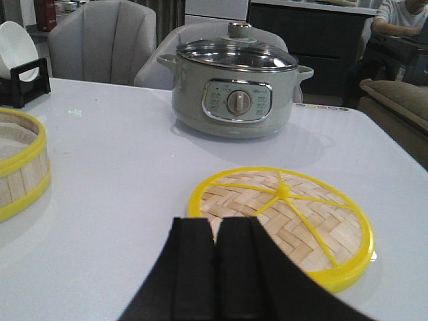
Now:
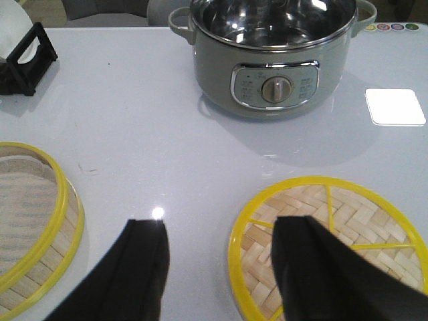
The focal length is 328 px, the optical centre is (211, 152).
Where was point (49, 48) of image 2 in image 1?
[45, 81]
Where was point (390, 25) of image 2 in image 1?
[327, 106]
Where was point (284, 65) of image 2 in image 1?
[245, 81]
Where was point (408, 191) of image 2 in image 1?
[347, 188]
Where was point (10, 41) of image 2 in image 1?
[14, 65]
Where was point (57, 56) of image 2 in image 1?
[50, 91]
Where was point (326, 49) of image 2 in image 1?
[276, 77]
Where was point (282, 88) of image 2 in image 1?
[243, 101]
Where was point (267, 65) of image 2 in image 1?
[233, 80]
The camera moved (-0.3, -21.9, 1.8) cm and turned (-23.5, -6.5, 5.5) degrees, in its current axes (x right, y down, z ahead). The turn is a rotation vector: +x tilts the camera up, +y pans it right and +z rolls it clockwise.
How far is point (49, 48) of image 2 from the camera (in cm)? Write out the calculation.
In image 1: (45, 81)
Lens distortion: small
With the camera's turn undone = (45, 81) rotated by (23.5, 6.5, -5.5) degrees = (51, -56)
Shift in y = -56 - 48 = -104 px
Pixels from centre = -56 - 152 = -208 px
Depth = (focal length * move down - pixels from centre * move ahead) / shift = (328 * (-21.9) - (-208) * 1.8) / (-104) = (-7183.2 - (-374.4)) / (-104) = -6808.8 / (-104) = 65.5 cm
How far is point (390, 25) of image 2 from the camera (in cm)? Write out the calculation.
In image 1: (327, 106)
Lens distortion: small
With the camera's turn undone = (327, 106) rotated by (23.5, 6.5, -5.5) degrees = (383, -73)
Shift in y = -73 - 25 = -98 px
Pixels from centre = -73 - 152 = -225 px
Depth = (focal length * move down - pixels from centre * move ahead) / shift = (328 * (-21.9) - (-225) * 1.8) / (-98) = (-7183.2 - (-405)) / (-98) = -6778.2 / (-98) = 69.2 cm
